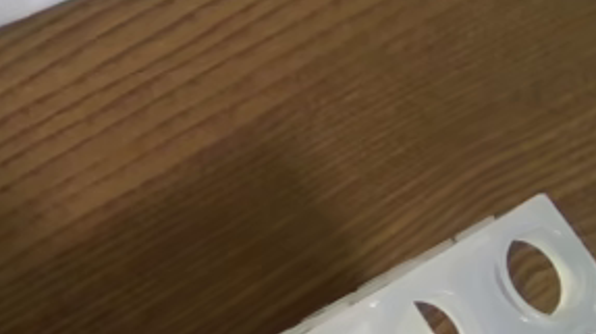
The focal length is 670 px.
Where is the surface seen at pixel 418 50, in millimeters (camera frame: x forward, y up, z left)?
(301, 49, -48)

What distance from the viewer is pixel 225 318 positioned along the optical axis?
0.737 ft

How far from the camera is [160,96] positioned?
0.249 metres

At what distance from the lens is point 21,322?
7.91 inches

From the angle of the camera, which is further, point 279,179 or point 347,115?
point 347,115

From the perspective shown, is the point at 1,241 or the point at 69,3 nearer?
the point at 1,241

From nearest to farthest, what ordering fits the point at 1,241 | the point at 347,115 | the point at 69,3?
1. the point at 1,241
2. the point at 69,3
3. the point at 347,115

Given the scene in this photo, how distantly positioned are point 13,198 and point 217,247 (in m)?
0.072

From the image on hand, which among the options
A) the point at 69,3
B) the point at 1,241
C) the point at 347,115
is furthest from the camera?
the point at 347,115

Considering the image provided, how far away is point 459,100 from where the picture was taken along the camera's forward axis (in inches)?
11.71

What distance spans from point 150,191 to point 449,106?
131 millimetres

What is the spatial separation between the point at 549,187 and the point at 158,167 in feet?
0.517

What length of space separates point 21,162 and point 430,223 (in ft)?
0.503

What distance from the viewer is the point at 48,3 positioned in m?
0.246

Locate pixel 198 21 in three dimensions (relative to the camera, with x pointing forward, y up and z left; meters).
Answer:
(0.268, 0.058, 0.040)

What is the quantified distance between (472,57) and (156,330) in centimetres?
18.1

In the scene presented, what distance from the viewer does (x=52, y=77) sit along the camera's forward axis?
23.6 cm

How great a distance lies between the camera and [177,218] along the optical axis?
0.762 ft

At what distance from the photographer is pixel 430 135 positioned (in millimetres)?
285

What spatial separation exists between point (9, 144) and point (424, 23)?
183 millimetres

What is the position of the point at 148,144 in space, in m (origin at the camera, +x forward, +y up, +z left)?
(0.239, 0.008, 0.054)

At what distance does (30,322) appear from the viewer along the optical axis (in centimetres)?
20.2
